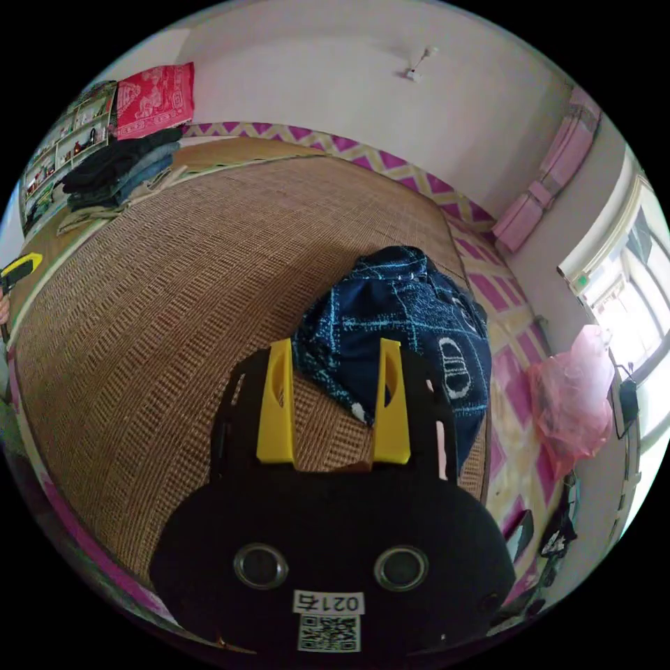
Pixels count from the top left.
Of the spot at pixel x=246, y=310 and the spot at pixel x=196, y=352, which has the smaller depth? spot at pixel x=196, y=352
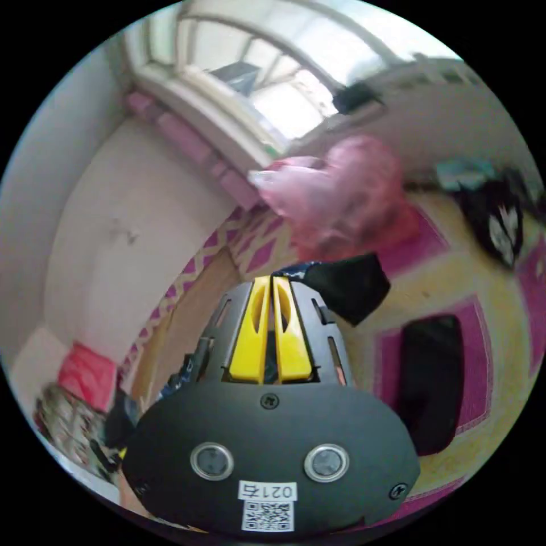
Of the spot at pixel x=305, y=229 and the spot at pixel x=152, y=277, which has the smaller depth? spot at pixel x=305, y=229
